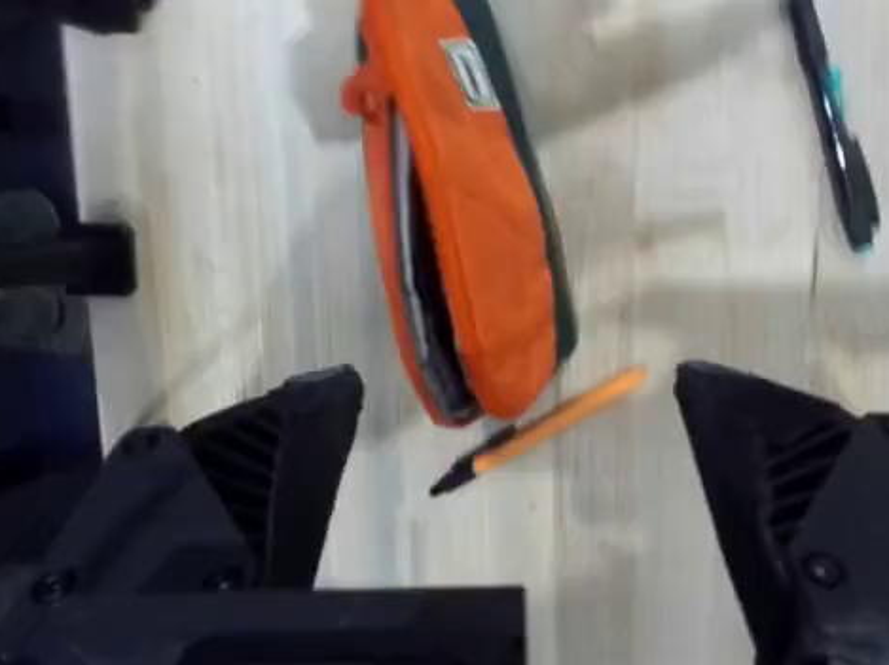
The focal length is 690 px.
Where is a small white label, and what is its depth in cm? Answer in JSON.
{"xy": [465, 63], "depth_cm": 33.8}
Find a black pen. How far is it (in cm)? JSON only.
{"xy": [853, 190], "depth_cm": 33.3}
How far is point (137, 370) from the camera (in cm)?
45.8
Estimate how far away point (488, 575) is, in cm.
41.7
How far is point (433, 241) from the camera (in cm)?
30.3
